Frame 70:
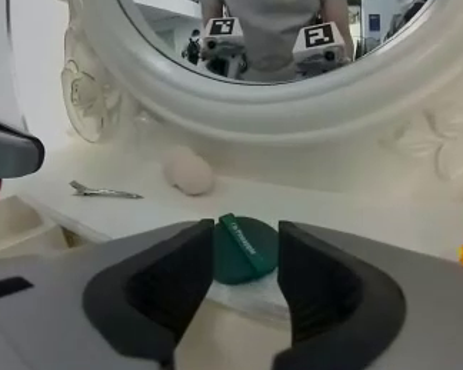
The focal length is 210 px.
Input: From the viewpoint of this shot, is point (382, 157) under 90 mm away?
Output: Nope
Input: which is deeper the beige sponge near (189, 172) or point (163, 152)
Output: Point (163, 152)
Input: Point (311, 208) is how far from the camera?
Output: Approx. 183 mm
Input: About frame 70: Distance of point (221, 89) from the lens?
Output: Approx. 175 mm
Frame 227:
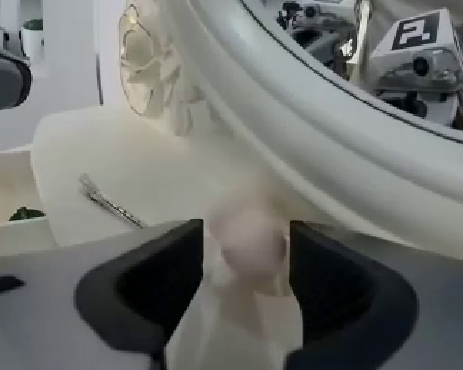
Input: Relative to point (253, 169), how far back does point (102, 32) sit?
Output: Approx. 544 mm
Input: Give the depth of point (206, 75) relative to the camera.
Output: Approx. 118 mm
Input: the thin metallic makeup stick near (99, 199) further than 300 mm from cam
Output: Nope
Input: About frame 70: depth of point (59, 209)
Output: Approx. 195 mm
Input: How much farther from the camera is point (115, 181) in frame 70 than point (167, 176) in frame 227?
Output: 52 mm
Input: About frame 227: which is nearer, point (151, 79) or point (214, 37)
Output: Point (214, 37)
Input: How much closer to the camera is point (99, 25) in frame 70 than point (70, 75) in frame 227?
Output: 624 mm
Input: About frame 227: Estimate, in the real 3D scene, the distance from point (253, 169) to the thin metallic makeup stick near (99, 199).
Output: Approx. 117 mm
